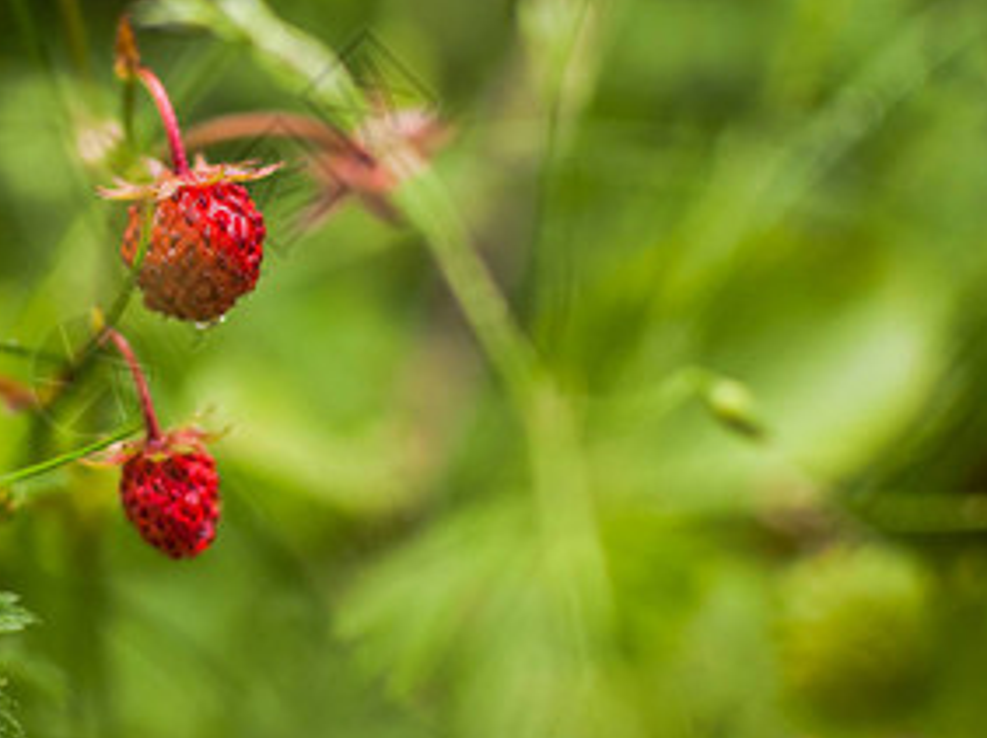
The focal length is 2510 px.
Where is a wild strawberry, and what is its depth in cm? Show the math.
Location: (187, 218)
Edge pixels: (124, 19), (215, 320)
Size in pixels = sqrt((215 - 124)^2 + (320 - 19)^2) = 314 px
Physical size: about 2.3 cm
Distance = focal length * physical size / size in pixels = 2510 * 2.3 / 314 = 18.4 cm
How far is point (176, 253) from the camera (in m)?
0.183
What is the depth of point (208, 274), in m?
0.182
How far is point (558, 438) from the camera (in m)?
0.259
